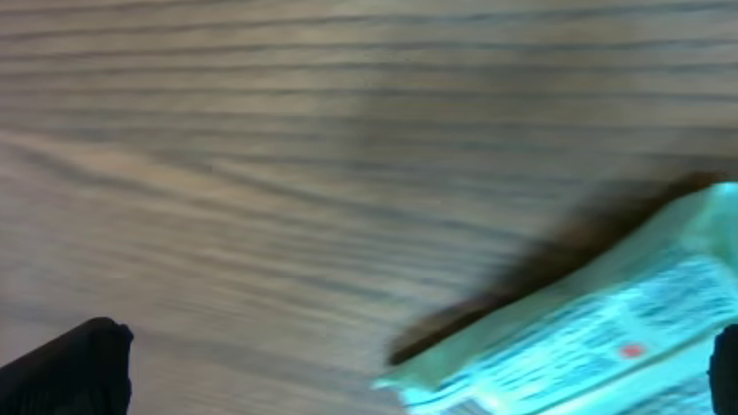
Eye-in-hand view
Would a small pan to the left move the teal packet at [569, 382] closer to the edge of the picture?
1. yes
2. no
1. yes
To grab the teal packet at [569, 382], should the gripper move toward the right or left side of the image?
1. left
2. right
2. right
